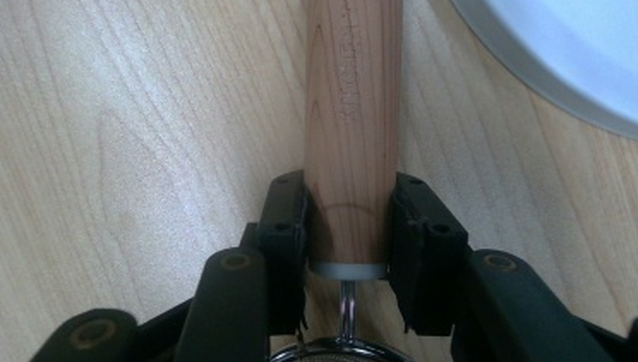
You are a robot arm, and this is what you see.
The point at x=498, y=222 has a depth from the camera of 11.7 cm.
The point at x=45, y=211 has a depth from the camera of 10.5 cm.
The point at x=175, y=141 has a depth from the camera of 10.7 cm.
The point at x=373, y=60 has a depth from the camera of 7.9 cm.
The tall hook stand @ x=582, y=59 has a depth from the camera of 10.2 cm.
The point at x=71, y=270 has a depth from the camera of 10.8 cm.
